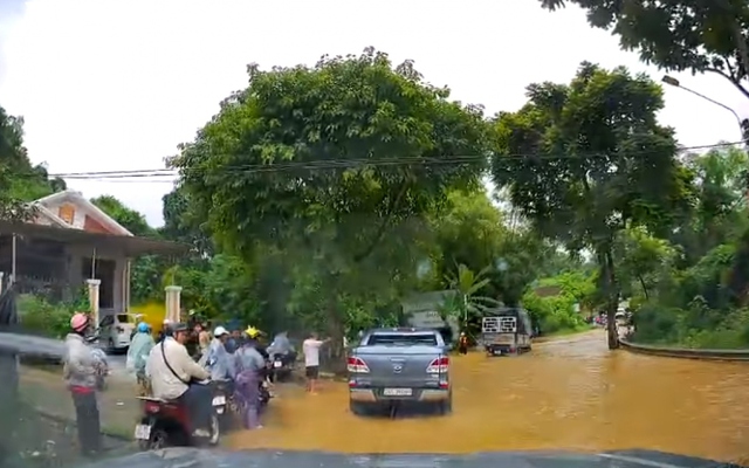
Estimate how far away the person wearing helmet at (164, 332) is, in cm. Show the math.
Edge pixels: (168, 318), (160, 341)
Physical size: about 20.5 cm
Size in the image = sqrt((168 - 160)^2 + (341 - 318)^2) = 24 px
Focal length: about 940 px
Distance from the camera = focal length * physical size / size in the image = 940 * 20.5 / 24 = 802.9 cm
